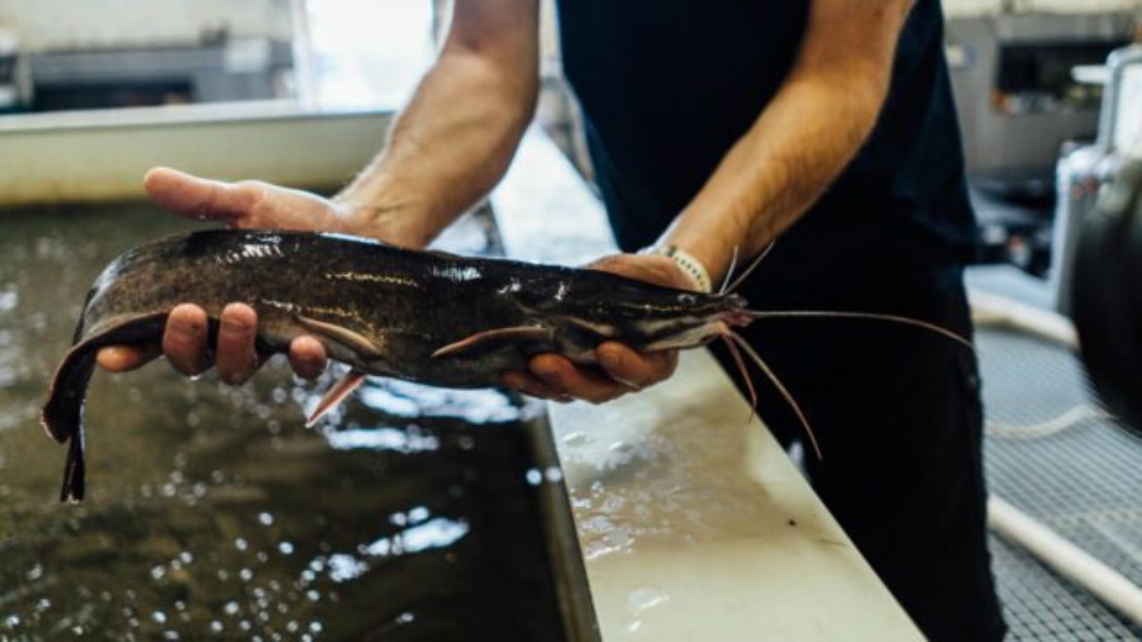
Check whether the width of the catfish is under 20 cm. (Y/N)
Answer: Y
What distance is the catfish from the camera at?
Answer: 105 cm
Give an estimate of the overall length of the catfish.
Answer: 69 cm
